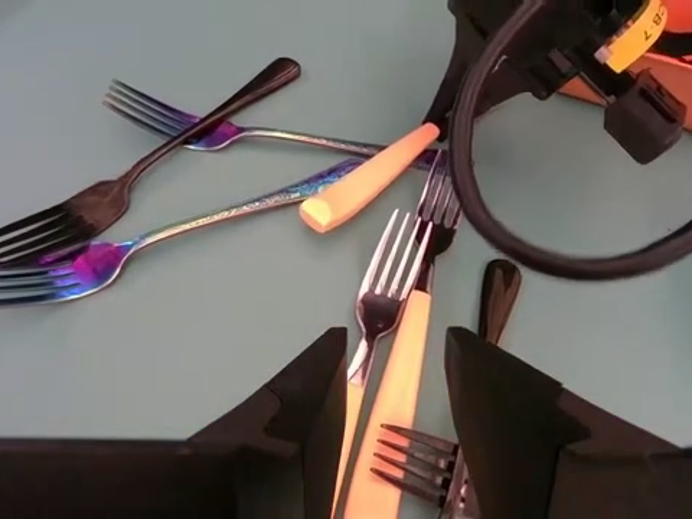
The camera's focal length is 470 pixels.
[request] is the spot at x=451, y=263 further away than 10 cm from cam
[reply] yes
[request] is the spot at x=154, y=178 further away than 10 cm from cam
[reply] yes
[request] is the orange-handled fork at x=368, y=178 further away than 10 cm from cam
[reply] yes
